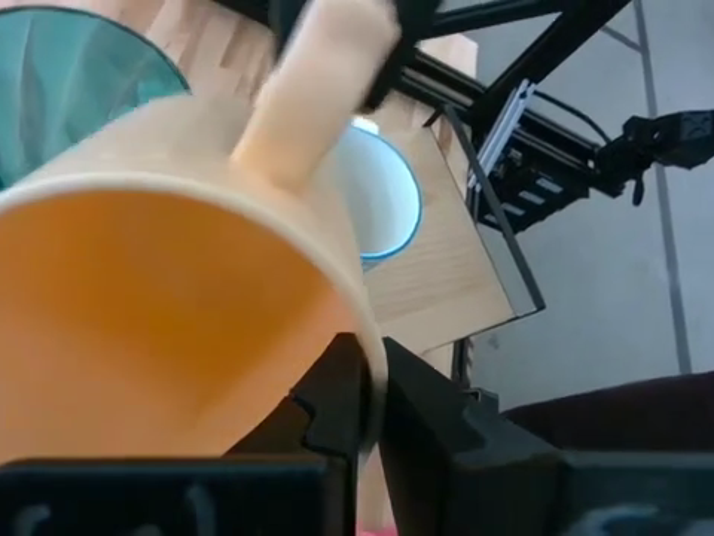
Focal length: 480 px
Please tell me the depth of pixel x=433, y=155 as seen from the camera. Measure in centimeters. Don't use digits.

forty-seven centimetres

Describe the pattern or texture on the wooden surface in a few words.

light wood grain

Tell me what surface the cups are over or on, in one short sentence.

They are over or on a light wooden tabletop.

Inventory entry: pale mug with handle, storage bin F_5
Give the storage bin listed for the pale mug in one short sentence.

The pale mug is listed in storage bin F_5.

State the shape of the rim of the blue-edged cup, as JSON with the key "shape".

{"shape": "round"}

